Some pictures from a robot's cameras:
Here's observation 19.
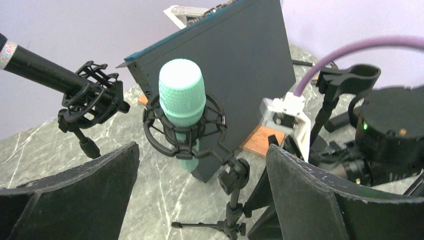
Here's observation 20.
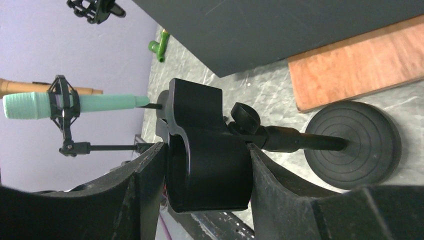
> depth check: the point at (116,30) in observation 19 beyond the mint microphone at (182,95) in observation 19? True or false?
True.
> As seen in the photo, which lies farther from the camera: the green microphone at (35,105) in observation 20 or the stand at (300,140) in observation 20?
The green microphone.
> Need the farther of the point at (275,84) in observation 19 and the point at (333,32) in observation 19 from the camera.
The point at (333,32) in observation 19.
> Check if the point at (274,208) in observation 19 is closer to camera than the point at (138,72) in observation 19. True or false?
True.
